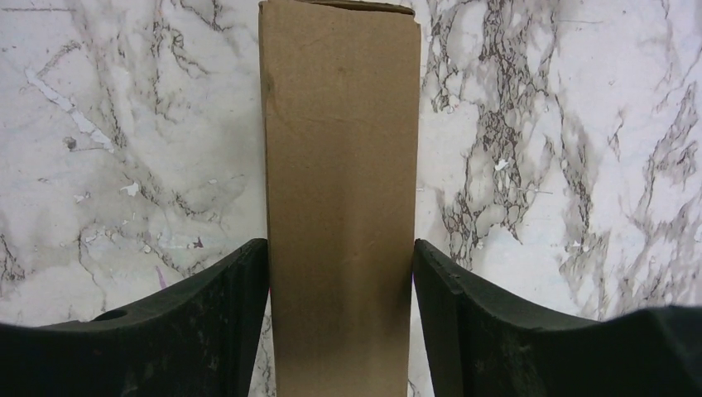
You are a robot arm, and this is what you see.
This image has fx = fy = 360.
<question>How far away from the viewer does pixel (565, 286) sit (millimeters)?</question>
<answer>259 mm.</answer>
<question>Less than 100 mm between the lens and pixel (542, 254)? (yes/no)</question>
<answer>No.</answer>
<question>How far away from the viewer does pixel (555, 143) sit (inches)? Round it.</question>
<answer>9 in.</answer>
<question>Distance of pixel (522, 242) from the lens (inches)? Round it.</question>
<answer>10 in.</answer>
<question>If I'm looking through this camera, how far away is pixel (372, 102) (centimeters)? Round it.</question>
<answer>12 cm.</answer>
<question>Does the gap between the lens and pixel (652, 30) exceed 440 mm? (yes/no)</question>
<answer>No.</answer>
